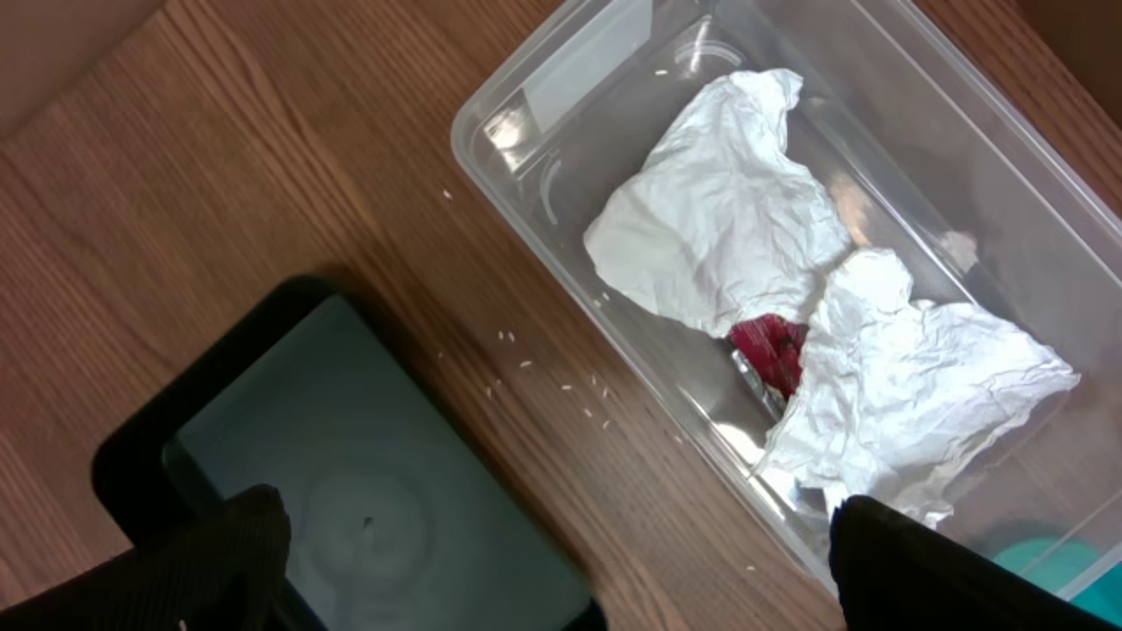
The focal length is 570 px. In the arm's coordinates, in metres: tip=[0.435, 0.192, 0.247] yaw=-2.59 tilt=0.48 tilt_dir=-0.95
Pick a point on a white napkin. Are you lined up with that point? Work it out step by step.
White napkin: pixel (719, 242)
Going straight down, the gripper lands at: (577, 384)
Gap right in the picture ~ 0.076 m
Gap up in the picture ~ 0.080 m
Picture right, in the arm's axes = (cos(yaw), sin(yaw)) = (cos(-2.59), sin(-2.59)) = (-0.852, -0.524)
Picture up, in the arm's axes = (-sin(yaw), cos(yaw)) = (0.524, -0.852)
Move = gap right * picture right + gap up * picture up = 0.076 * (-0.852, -0.524) + 0.080 * (0.524, -0.852) = (-0.023, -0.108) m
Target = tip + move = (0.435, 0.192) + (-0.023, -0.108) = (0.412, 0.084) m
Length of the move = sqrt((-0.023)**2 + (-0.108)**2) = 0.110 m
Lined up (within 0.02 m)? 0.110 >= 0.02, so no
